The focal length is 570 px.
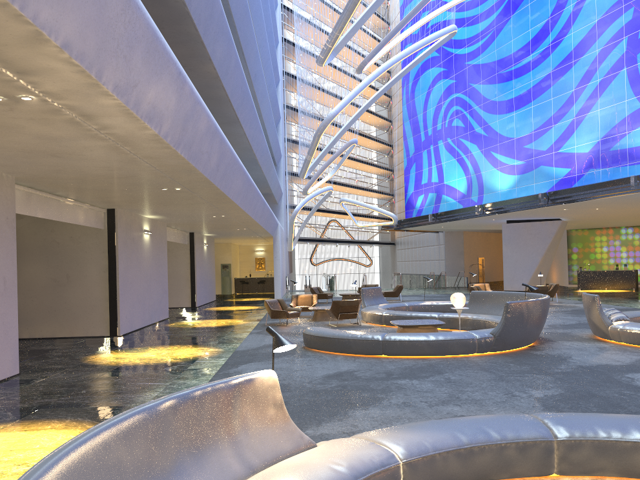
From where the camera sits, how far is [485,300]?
14657mm

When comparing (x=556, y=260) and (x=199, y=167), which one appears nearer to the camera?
(x=199, y=167)

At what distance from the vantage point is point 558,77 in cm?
2686

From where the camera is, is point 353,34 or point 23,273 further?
point 353,34

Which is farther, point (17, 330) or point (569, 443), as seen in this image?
point (17, 330)

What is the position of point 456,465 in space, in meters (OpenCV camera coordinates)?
(1.03, 1.70, 4.26)

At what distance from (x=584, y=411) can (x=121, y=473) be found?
5542mm

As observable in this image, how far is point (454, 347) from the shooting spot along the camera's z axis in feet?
34.2

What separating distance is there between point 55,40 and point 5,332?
6846 millimetres

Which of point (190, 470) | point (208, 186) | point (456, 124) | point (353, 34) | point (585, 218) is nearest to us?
point (190, 470)

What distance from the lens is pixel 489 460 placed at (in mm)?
4354

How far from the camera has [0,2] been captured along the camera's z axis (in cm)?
364

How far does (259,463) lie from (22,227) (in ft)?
45.7

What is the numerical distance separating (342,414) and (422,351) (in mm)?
4125

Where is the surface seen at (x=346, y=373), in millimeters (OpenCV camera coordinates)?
(427, 2154, 9146)

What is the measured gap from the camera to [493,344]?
34.9ft

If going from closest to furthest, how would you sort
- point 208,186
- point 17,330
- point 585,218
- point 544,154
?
1. point 17,330
2. point 208,186
3. point 544,154
4. point 585,218

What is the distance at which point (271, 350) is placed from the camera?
1193 centimetres

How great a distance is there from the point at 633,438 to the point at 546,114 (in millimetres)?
25885

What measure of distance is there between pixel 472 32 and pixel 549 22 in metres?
6.59

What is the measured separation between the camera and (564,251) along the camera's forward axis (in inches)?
1476

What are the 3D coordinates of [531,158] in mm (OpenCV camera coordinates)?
(10526, -4035, 28626)

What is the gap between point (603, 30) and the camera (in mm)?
24391
